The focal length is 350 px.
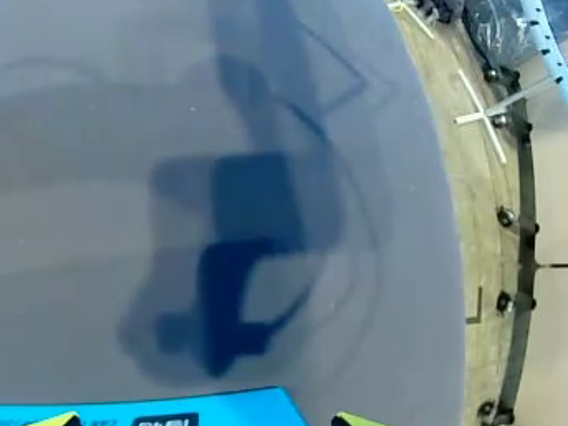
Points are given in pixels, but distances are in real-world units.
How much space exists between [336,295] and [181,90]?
0.263 metres

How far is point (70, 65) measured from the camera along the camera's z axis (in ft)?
1.074

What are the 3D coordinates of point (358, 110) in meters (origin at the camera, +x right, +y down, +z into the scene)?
(0.088, -0.118, 0.384)

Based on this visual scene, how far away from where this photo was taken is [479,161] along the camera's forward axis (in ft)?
4.602

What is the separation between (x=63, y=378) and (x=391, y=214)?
380 millimetres

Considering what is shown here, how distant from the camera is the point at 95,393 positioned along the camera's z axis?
26.9 centimetres

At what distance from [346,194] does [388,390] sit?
0.211 metres

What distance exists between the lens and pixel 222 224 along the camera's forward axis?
12.88 inches

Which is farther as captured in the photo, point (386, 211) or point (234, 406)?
point (386, 211)

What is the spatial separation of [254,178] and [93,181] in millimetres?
159

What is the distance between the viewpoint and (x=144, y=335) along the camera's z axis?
29.2 centimetres

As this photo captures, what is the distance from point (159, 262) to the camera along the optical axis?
0.308m

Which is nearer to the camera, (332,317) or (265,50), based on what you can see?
(332,317)

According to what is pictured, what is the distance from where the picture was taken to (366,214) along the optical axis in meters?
0.361

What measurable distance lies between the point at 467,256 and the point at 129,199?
1352mm

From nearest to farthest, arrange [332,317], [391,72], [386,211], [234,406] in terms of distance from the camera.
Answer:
1. [234,406]
2. [332,317]
3. [386,211]
4. [391,72]

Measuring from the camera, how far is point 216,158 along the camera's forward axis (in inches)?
13.32

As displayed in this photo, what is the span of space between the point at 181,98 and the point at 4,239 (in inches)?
9.39

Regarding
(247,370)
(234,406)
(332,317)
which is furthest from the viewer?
(332,317)

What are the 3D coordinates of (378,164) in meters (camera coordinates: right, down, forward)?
(0.104, -0.055, 0.376)

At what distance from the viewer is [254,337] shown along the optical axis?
31.3 centimetres

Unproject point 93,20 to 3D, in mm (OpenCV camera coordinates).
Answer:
(-213, -255, 344)

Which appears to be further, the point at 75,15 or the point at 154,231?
the point at 75,15
